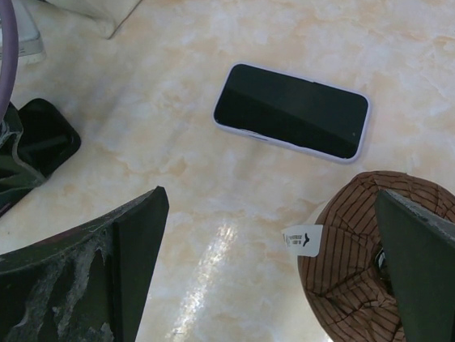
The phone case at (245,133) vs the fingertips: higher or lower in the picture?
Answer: higher
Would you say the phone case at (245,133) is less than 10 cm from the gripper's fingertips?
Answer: nope
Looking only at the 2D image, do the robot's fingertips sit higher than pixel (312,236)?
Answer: yep
